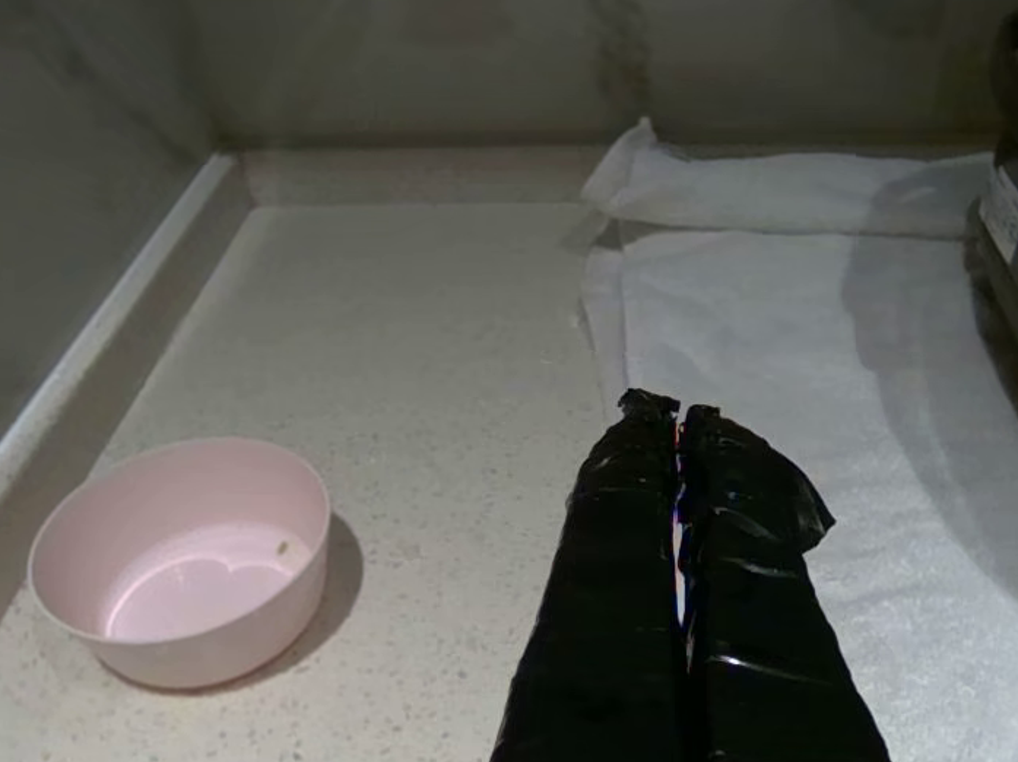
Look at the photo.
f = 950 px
how wide is the small pale pink bowl located at (183, 549), more than 27cm? no
distance from camera to the small pale pink bowl located at (183, 549)? roughly 42.5cm
